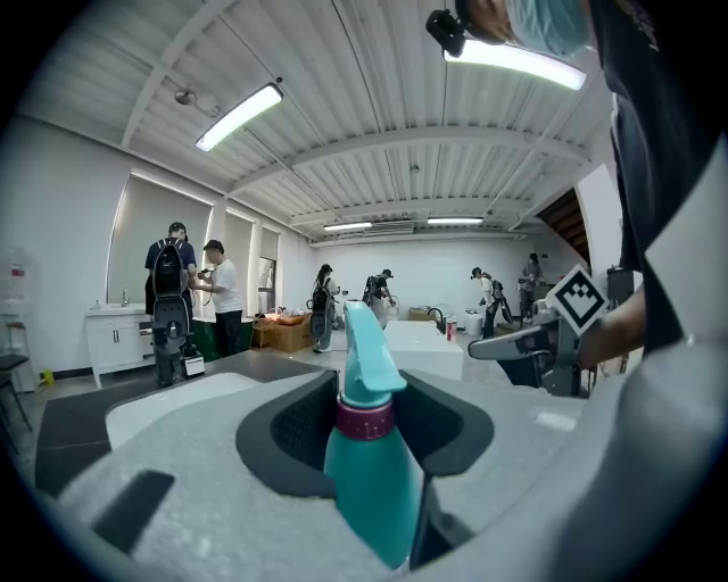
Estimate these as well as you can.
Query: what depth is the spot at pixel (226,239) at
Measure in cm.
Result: Approximately 273.4 cm.
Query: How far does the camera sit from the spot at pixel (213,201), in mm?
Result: That's 2304 mm.
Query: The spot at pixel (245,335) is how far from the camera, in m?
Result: 2.406 m, roughly.
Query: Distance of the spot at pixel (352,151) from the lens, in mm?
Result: About 1770 mm.
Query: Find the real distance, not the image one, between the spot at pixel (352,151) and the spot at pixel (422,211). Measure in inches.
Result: 96.2 in
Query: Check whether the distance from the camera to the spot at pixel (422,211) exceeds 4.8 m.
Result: No
